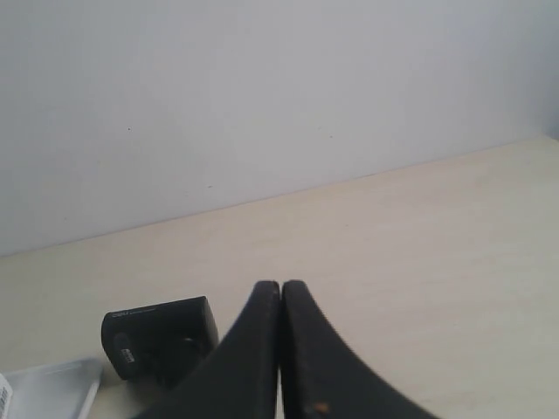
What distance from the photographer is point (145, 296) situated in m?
0.529

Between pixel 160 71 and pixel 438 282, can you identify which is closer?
pixel 438 282

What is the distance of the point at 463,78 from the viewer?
62.8 centimetres

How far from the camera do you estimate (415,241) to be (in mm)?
508

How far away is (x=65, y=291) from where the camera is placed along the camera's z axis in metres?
0.583

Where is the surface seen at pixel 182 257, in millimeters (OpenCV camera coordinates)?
(-132, 90, 592)

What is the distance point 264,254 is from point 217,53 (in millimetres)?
281

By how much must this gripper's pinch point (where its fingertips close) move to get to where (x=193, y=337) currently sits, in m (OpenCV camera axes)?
(-0.076, 0.094, 0.260)

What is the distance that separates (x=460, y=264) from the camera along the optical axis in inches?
17.86

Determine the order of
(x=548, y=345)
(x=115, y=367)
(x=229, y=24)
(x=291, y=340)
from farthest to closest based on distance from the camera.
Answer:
(x=229, y=24) > (x=115, y=367) > (x=548, y=345) > (x=291, y=340)

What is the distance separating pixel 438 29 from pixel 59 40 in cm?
50.7

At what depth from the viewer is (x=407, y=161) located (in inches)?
27.02

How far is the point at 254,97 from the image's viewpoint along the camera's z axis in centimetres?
62.4

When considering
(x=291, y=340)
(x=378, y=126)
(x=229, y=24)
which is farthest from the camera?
(x=378, y=126)

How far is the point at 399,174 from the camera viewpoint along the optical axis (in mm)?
679

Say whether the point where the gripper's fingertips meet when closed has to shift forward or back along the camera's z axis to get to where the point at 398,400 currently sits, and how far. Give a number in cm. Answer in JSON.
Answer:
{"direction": "back", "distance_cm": 5.4}

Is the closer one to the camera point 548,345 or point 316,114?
point 548,345

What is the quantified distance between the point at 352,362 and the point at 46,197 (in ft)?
2.331

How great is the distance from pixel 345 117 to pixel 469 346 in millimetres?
379

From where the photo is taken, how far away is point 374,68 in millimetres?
615

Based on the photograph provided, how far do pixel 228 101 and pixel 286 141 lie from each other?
10.6 cm

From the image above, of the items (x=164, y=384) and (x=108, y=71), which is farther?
(x=108, y=71)

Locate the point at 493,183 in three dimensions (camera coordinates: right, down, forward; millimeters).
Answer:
(292, -12, 590)

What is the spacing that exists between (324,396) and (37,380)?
46.7cm

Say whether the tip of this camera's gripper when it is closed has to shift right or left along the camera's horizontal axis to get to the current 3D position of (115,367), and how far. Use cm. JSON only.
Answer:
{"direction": "left", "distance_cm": 14.8}

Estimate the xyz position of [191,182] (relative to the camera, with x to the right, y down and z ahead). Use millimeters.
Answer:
(-137, -15, 682)

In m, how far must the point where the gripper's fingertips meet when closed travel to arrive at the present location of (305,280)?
0.372
